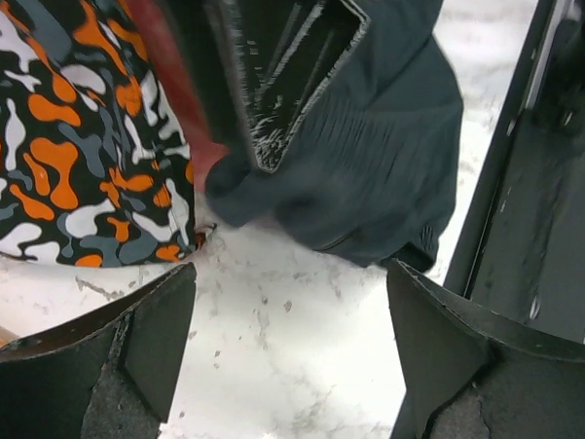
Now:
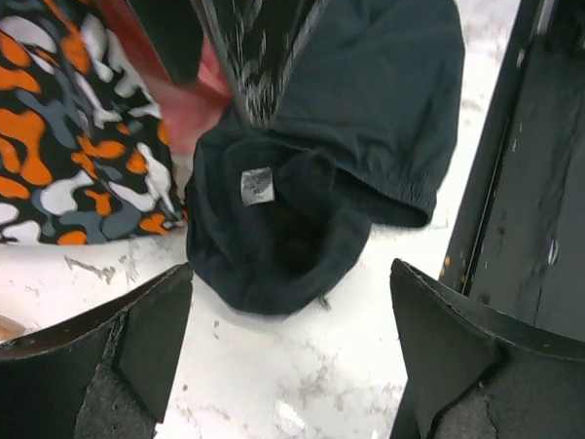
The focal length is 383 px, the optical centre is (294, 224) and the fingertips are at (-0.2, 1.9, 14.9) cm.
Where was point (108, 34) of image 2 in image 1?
[159, 87]
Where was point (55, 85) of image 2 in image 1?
[98, 121]
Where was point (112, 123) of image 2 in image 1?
[147, 160]
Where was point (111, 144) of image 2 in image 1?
[142, 178]
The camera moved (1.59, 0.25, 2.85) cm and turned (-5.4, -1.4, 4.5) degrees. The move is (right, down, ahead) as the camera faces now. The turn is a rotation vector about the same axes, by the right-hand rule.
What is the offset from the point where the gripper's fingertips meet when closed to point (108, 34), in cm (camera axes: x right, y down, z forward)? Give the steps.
Same point in image 1: (159, 87)
Lens distortion: small
Corrected for the turn = (159, 87) rotated by (5.4, 1.4, -4.5) degrees = (153, 57)
Parallax in x = 153 - 108 = 45 px
Pixels from centre = 153 - 294 = -141 px
Depth = (focal length * move right - pixels from centre * move ahead) / parallax = (383 * 1.59 - (-141) * 2.85) / 45 = (608.97 - (-401.85)) / 45 = 1010.82 / 45 = 22.5 cm
Right of the camera ≈ -11.0 cm
Down from the camera ≈ -11.4 cm
From the fingertips = (right, down, depth) - fingertips = (-11.0, -11.4, 22.5) - (-0.2, 1.9, 14.9) = (-10.8, -13.3, 7.6) cm
Is that point where the fingertips would close? no
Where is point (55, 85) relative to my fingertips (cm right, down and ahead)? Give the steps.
Same point in image 1: (98, 121)
Lens distortion: small
Corrected for the turn = (98, 121) rotated by (5.4, 1.4, -4.5) degrees = (95, 99)
Parallax in x = 95 - 55 = 40 px
Pixels from centre = 95 - 294 = -199 px
Depth = (focal length * move right - pixels from centre * move ahead) / parallax = (383 * 1.59 - (-199) * 2.85) / 40 = (608.97 - (-567.15)) / 40 = 1176.12 / 40 = 29.4 cm
Right of the camera ≈ -18.5 cm
Down from the camera ≈ -10.9 cm
From the fingertips = (right, down, depth) - fingertips = (-18.5, -10.9, 29.4) - (-0.2, 1.9, 14.9) = (-18.3, -12.8, 14.5) cm
Is that point where the fingertips would close? no
